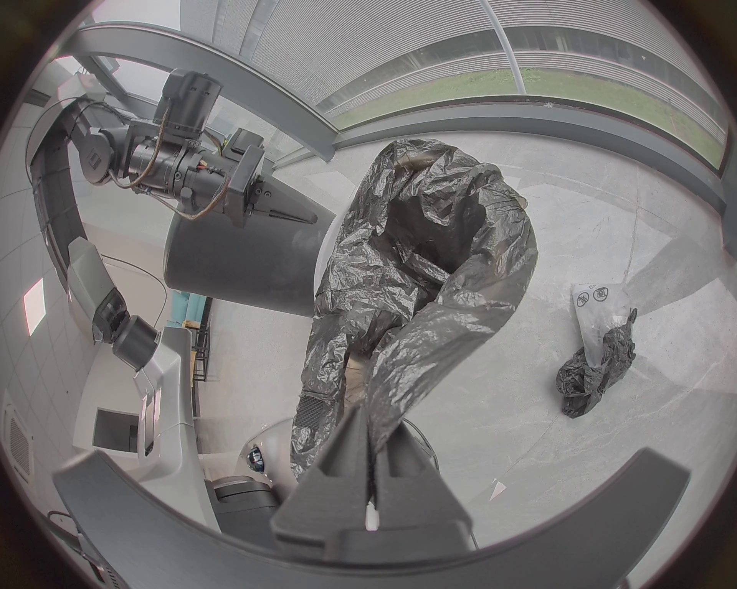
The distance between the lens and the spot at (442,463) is 0.302 metres.
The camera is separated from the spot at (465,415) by 0.308 metres.
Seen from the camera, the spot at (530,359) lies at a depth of 0.264 metres.
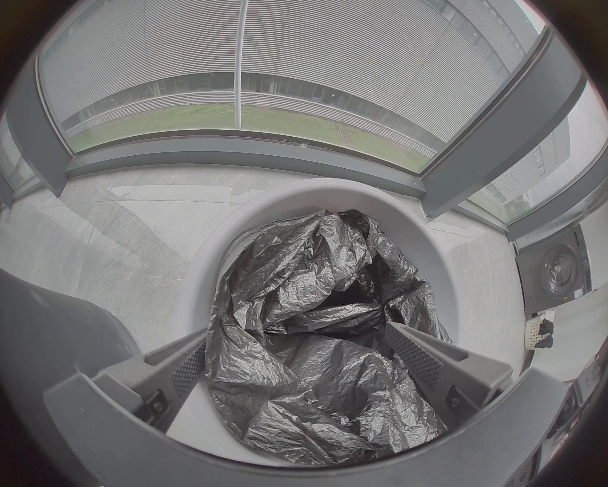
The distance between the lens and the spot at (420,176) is 0.516 metres.
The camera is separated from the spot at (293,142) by 0.406 metres.
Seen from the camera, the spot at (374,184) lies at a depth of 0.469 metres.
